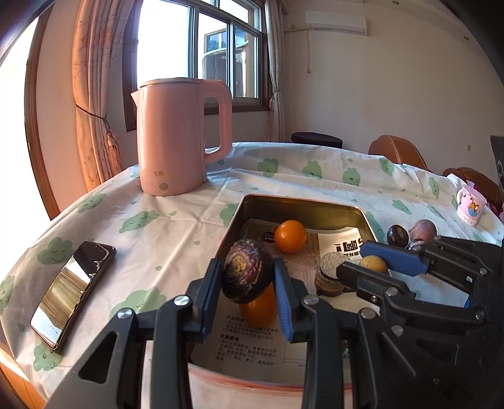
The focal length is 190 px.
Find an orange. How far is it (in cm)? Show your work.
Location: (291, 235)
Edges: (276, 246), (304, 227)
Size in the image = √((304 − 276)² + (246 − 227)²) = 34 px
Physical size ≈ 3.7 cm
Depth = focal length × physical size ÷ size in the image = 190 × 3.7 ÷ 34 = 20.7 cm
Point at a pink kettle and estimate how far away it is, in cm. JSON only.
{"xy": [170, 105], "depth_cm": 26.4}
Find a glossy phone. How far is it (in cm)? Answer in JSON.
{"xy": [90, 252], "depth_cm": 18.7}
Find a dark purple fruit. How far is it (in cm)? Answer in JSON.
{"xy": [249, 263], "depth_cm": 10.9}
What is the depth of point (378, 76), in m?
1.456
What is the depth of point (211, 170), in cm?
42.4
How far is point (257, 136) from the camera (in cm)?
204.3
